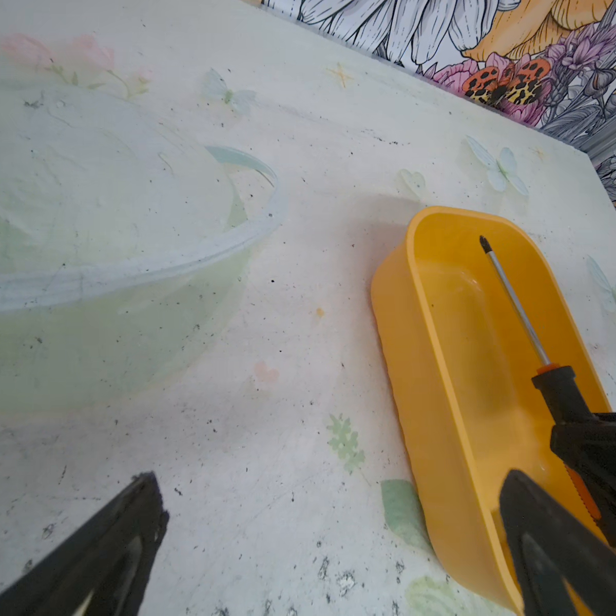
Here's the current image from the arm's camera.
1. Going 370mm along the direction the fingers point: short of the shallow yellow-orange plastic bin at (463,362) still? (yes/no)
No.
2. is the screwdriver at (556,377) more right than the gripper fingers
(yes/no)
Yes.
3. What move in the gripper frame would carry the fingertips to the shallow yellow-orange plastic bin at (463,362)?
The gripper should go 10.7cm to the right, 8.8cm down and 17.5cm forward.
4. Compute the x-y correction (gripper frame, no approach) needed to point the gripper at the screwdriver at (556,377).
To line the gripper up with the screwdriver at (556,377) in its own frame, it should move 14.1cm to the right and 5.3cm down.
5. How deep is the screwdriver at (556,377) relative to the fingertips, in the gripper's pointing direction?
11.3cm more.
